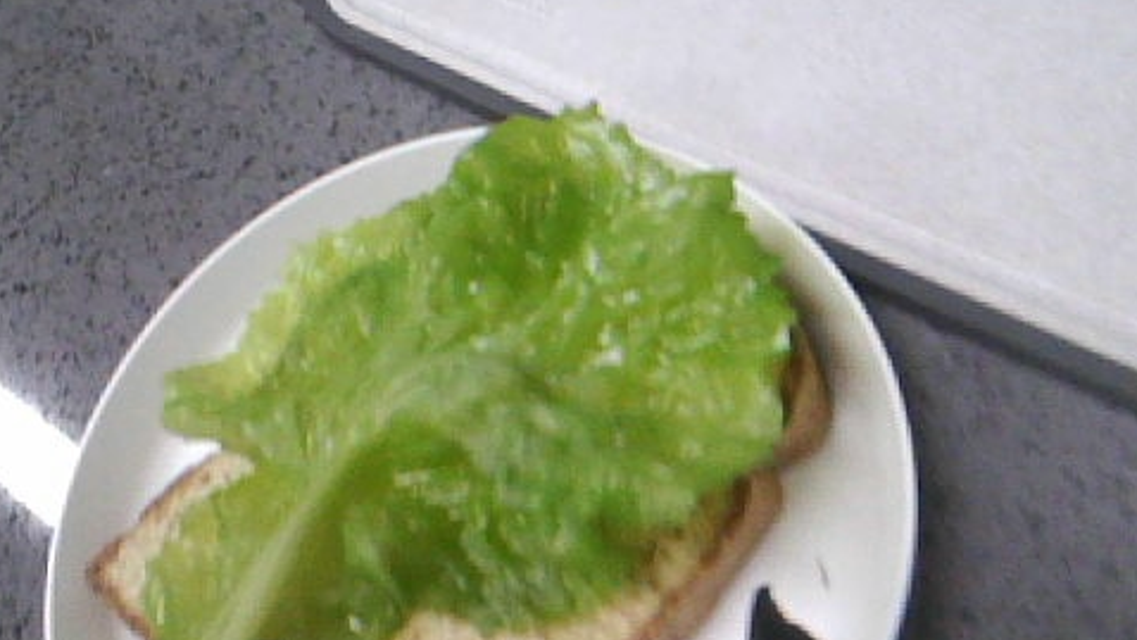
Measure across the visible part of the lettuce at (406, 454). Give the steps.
Real span ≈ 13.7 cm
Endpoints: (151, 614), (752, 238)
Span in pixels = √((752 - 151)² + (614 - 238)²) = 709 px
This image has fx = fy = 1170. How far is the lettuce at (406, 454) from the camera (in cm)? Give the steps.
Distance = focal length × real span / span in pixels = 1170 × 13.7 / 709 = 22.6 cm
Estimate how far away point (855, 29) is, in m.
0.268
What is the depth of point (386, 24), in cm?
31.6
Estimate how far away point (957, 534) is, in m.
0.222
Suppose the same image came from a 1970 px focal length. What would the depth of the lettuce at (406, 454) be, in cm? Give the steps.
Distance = focal length × real span / span in pixels = 1970 × 13.7 / 709 = 38.1 cm
